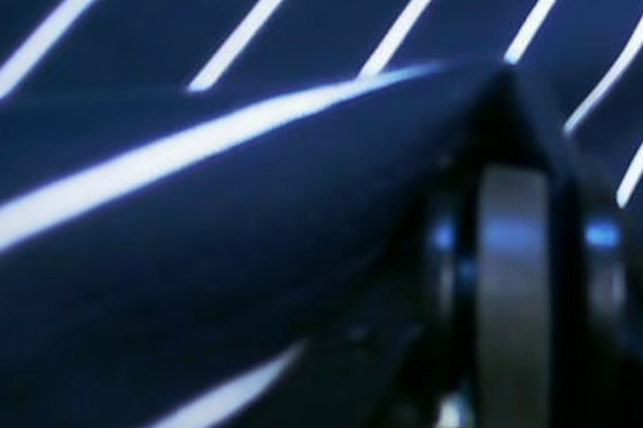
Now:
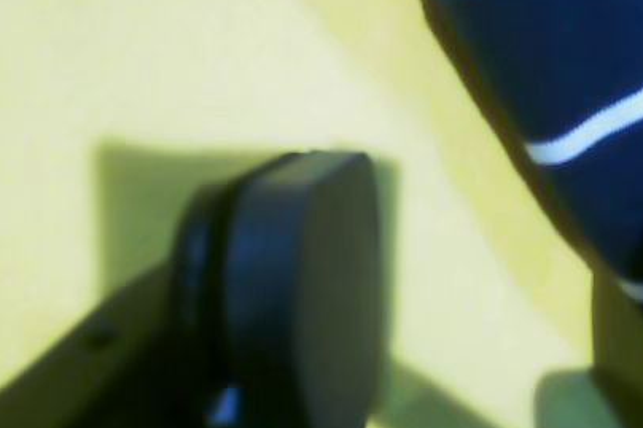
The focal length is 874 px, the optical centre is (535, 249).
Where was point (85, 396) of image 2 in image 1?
on the gripper
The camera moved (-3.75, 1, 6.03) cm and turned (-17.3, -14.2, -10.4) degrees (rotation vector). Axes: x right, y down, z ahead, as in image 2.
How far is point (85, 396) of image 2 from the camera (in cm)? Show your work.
In image 1: it moves with the camera, so can't triangulate
Depth ≈ 7.0 cm
